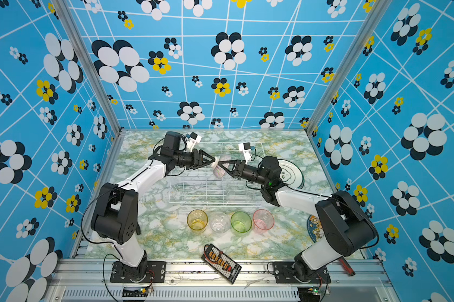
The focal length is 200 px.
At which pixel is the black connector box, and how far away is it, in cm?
(226, 267), 74.5 cm
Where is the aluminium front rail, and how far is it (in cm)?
(198, 281), 73.6 cm
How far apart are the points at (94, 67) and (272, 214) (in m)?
1.069
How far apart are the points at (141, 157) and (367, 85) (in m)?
1.099
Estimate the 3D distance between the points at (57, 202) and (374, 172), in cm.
124.3
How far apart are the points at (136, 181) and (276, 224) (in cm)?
64.5
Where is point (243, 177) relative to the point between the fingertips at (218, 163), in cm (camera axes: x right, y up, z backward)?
8.9, -5.4, 4.1
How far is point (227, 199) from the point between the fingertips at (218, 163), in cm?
21.1
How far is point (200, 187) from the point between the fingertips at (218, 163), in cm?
23.7
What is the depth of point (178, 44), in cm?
88.7
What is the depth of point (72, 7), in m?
0.771
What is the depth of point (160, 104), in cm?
112.4
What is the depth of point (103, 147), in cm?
112.9
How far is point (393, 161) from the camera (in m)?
0.710
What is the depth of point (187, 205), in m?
0.921
